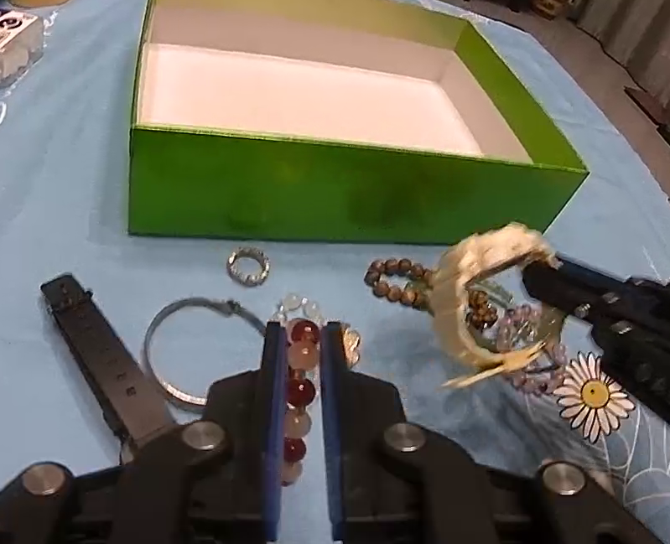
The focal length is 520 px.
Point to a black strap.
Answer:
(103,353)

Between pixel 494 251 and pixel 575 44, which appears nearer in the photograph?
pixel 494 251

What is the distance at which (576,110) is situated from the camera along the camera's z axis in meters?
0.545

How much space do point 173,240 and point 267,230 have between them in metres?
0.051

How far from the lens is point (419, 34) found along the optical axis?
412 millimetres

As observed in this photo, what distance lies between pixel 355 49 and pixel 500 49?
274 millimetres

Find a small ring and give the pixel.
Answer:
[249, 265]

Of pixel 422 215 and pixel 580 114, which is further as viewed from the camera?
pixel 580 114

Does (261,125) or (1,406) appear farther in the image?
(261,125)

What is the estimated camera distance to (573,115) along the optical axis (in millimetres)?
535

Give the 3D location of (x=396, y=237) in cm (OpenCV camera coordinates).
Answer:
(3.7, -2.0, 30.6)

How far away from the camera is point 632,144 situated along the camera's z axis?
166.1cm

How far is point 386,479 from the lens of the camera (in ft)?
0.247

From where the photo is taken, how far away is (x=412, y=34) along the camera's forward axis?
1.349 feet

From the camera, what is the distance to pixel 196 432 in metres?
0.079

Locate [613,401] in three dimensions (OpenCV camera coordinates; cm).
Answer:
(17.8, 8.7, 29.0)

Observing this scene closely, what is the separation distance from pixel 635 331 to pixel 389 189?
0.496 feet

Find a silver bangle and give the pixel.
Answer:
(174, 344)

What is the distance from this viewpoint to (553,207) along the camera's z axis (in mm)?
319

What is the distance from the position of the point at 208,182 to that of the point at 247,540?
0.645 ft

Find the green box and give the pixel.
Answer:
(342, 185)
